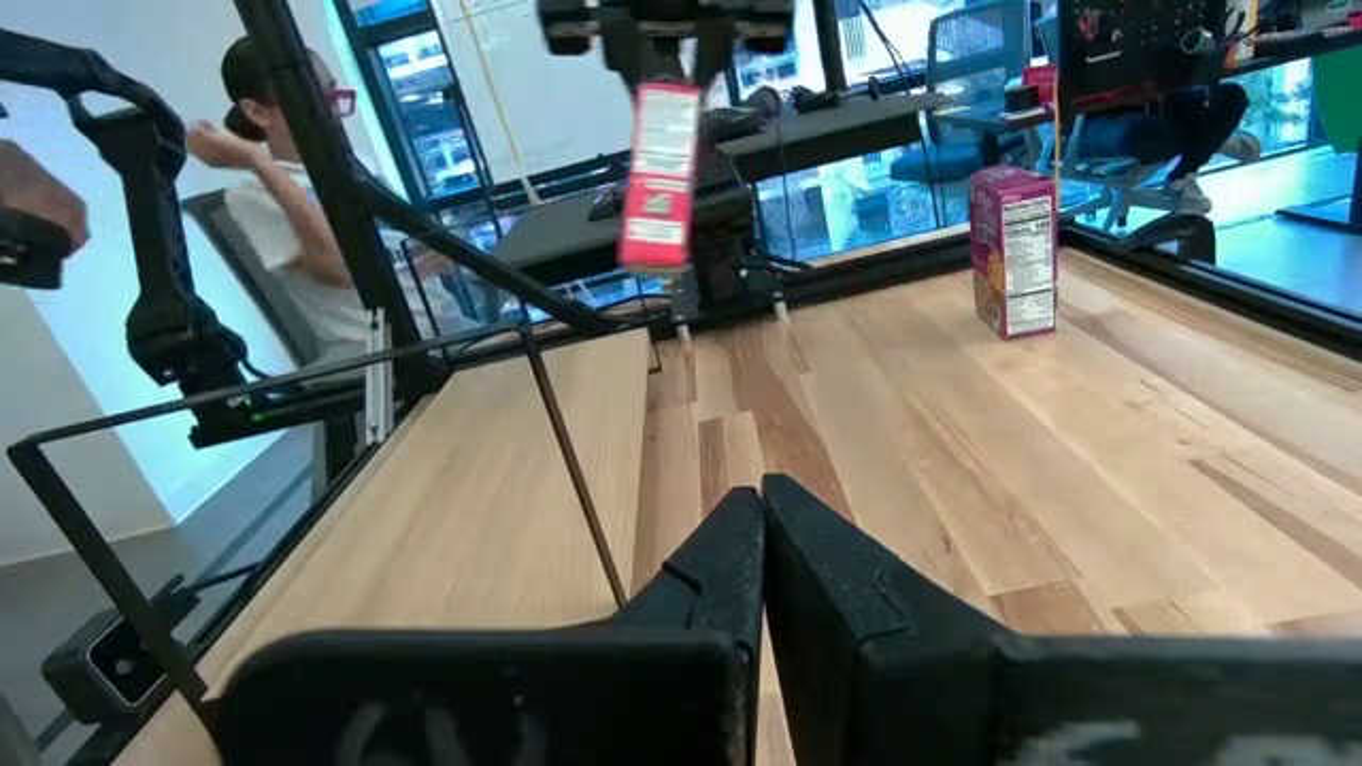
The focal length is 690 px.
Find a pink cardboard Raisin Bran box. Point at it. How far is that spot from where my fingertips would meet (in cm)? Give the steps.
Where the fingertips would meet: at (761, 502), depth ≈ 10.9 cm
Pink cardboard Raisin Bran box: at (1009, 192), depth ≈ 51.2 cm
Forward = object depth − fingertip depth = 51.2 − 10.9 = 40.3 cm
Right of the fingertips ≈ 22.4 cm
Down from the fingertips ≈ -16.2 cm
Straight-line distance = √(forward² + right² + down²) = √(40.3² + 22.4² + (-16.2)²) = 48.9 cm
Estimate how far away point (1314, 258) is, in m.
2.66
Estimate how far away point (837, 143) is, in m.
1.08
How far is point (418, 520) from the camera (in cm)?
43.2
